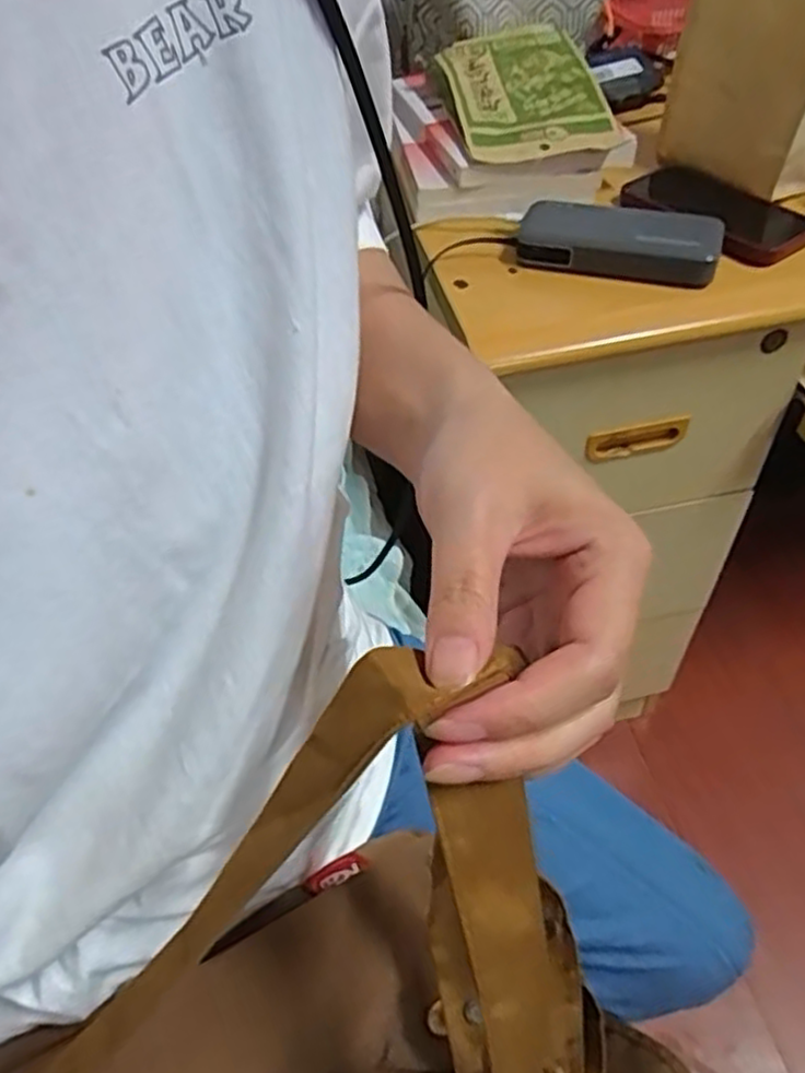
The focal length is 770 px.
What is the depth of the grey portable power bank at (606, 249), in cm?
64.7
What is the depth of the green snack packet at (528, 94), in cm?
74.9
